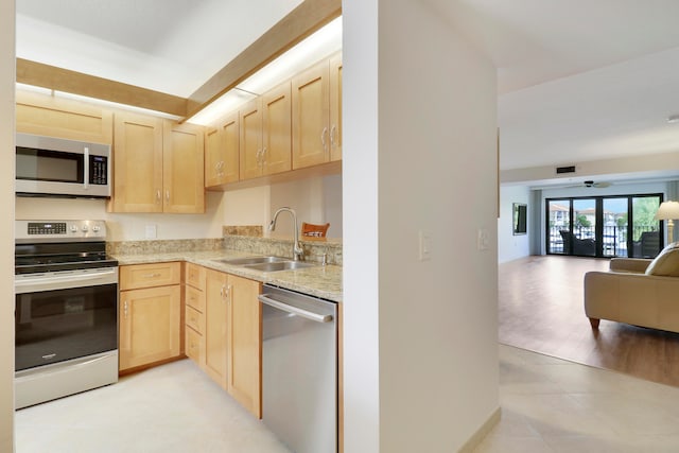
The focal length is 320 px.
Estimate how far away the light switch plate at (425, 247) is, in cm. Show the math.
Edges: (423, 231), (423, 260)
True size: about 12.9 cm
Apparent size = 260 - 231 = 29 px
Depth = focal length * true size / apparent size = 320 * 12.9 / 29 = 142.3 cm
